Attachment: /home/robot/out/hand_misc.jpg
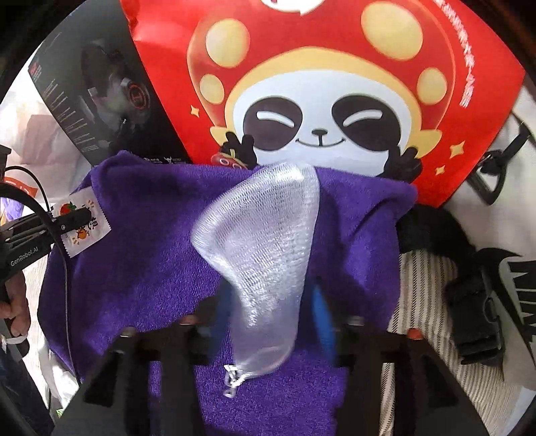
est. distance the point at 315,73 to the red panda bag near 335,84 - 0.4 in
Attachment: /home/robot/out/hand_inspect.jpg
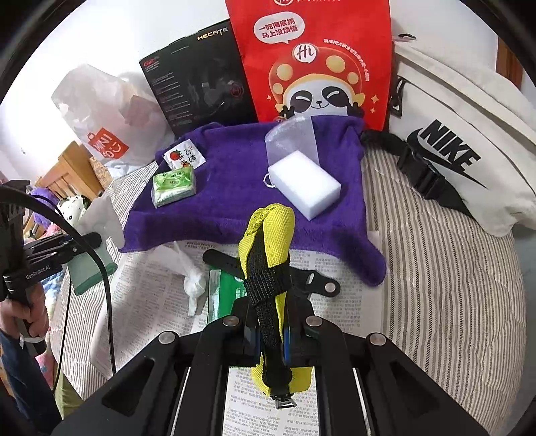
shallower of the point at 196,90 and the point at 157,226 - the point at 157,226
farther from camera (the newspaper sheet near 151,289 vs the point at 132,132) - the point at 132,132
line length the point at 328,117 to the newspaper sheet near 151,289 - 14.2 in
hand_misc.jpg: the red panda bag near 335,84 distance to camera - 3.1 in
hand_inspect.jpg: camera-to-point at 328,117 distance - 11.1 in
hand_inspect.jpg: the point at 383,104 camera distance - 9.7 in
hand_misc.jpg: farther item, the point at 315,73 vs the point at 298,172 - the point at 298,172
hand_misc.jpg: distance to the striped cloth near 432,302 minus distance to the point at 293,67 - 1.7 in
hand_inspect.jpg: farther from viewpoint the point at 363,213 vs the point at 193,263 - the point at 193,263
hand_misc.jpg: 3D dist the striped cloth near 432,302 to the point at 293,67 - 7.4 in
